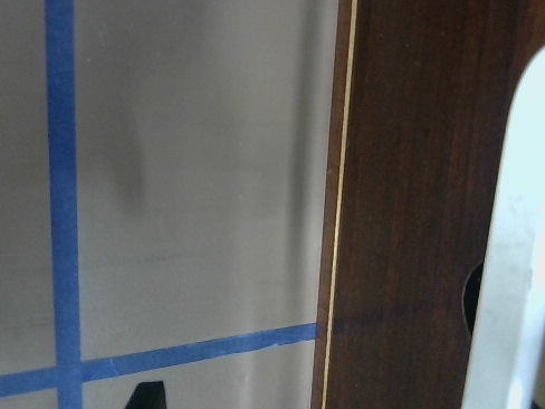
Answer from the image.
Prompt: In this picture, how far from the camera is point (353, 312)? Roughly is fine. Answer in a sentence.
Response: In camera coordinates, point (353, 312) has a depth of 26 cm.

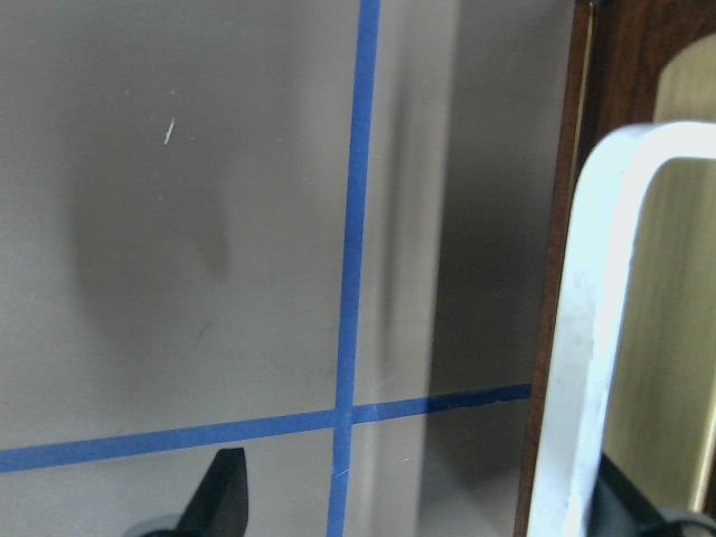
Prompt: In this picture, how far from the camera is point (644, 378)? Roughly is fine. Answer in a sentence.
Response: In camera coordinates, point (644, 378) has a depth of 16 cm.

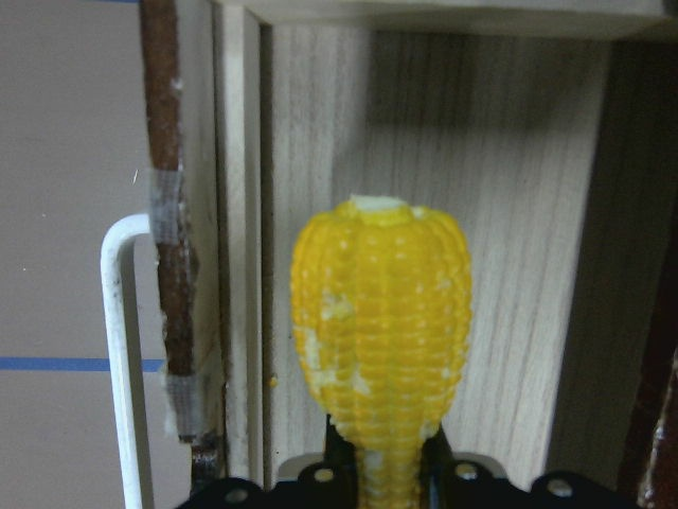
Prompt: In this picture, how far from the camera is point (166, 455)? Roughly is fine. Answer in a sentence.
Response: In camera coordinates, point (166, 455) has a depth of 37 cm.

